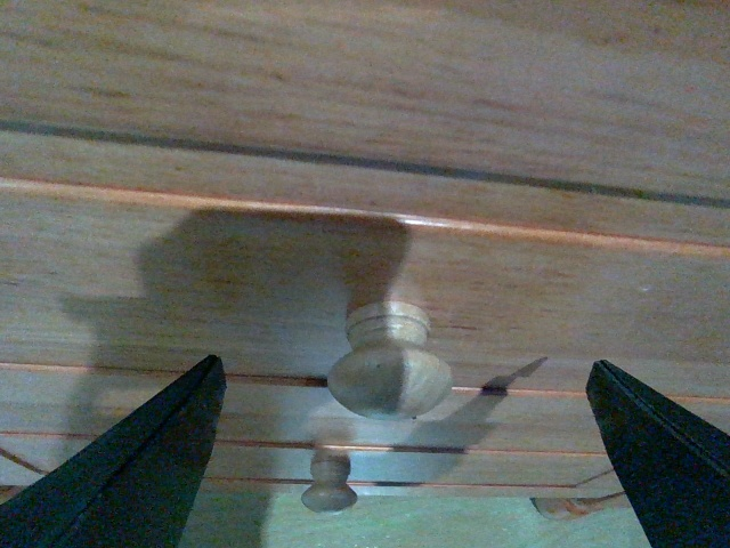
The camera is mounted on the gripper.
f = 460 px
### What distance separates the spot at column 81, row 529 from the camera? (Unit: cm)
5.8 cm, roughly.

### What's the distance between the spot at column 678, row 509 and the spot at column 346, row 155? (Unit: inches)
Around 3.2 in.

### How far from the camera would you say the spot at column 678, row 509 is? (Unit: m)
About 0.077 m.

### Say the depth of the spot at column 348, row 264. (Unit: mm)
The depth is 77 mm.

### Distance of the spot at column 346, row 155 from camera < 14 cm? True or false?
True.

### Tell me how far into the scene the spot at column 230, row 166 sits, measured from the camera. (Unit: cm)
6.1 cm or so.

